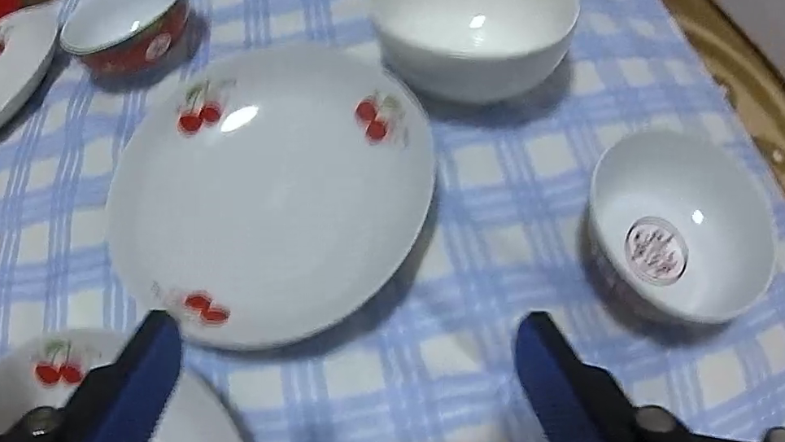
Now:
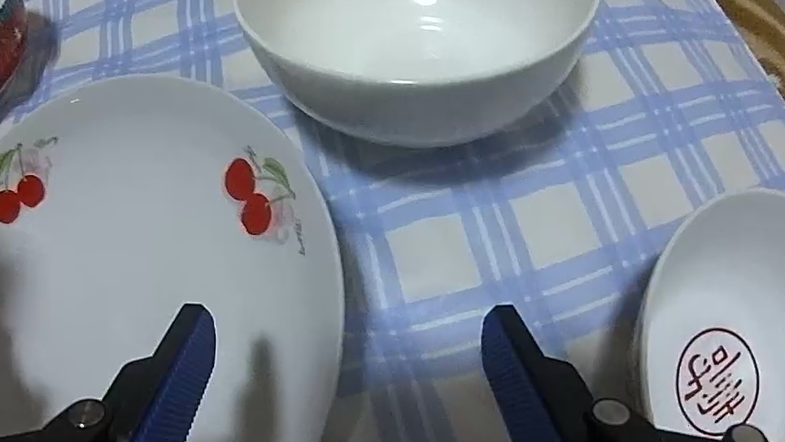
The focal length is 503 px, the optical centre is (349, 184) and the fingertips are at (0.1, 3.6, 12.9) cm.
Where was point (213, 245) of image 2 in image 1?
[342, 154]
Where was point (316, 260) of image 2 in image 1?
[416, 149]
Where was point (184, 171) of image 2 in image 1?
[325, 106]
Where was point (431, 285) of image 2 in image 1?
[476, 180]
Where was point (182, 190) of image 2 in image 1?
[323, 118]
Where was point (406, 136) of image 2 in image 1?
[460, 93]
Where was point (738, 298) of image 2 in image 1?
[668, 200]
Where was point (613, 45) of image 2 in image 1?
[596, 56]
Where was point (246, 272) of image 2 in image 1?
[363, 167]
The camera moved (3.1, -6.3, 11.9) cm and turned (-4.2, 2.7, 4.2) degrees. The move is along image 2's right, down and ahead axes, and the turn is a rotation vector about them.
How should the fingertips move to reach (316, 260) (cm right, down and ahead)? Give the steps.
In image 1: (416, 149)
Lens distortion: small
With the camera's turn undone = (416, 149) rotated by (4.2, -2.7, -4.2) degrees = (388, 108)
Disparity in y = 108 − 260 = -152 px
Pixels from centre = 108 − 184 = -76 px
Depth = (focal length × move down − pixels from centre × move ahead) ÷ disparity = (503 × (-6.3) − (-76) × 11.9) ÷ (-152) = (-3168.9 − (-904.4)) ÷ (-152) = -2264.5 ÷ (-152) = 14.9 cm
Right of the camera = (x − centre x) × depth ÷ focal length = (316 − 349) × 14.9 ÷ 503 = -1.0 cm
Down from the camera = (y − centre y) × depth ÷ focal length = (260 − 184) × 14.9 ÷ 503 = 2.3 cm
Offset = (right, down, depth) − fingertips = (-1.0, 2.3, 14.9) − (0.1, 3.6, 12.9) = (-1.1, -1.3, 2.0) cm
Between the fingers? no
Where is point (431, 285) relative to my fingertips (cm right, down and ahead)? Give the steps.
In image 1: (476, 180)
Lens distortion: small
With the camera's turn undone = (476, 180) rotated by (4.2, -2.7, -4.2) degrees = (450, 135)
Disparity in y = 135 − 285 = -150 px
Pixels from centre = 135 − 184 = -49 px
Depth = (focal length × move down − pixels from centre × move ahead) ÷ disparity = (503 × (-6.3) − (-49) × 11.9) ÷ (-150) = (-3168.9 − (-583.1)) ÷ (-150) = -2585.8 ÷ (-150) = 17.2 cm
Right of the camera = (x − centre x) × depth ÷ focal length = (431 − 349) × 17.2 ÷ 503 = 2.8 cm
Down from the camera = (y − centre y) × depth ÷ focal length = (285 − 184) × 17.2 ÷ 503 = 3.5 cm
Offset = (right, down, depth) − fingertips = (2.8, 3.5, 17.2) − (0.1, 3.6, 12.9) = (2.7, -0.1, 4.3) cm
Between the fingers? no
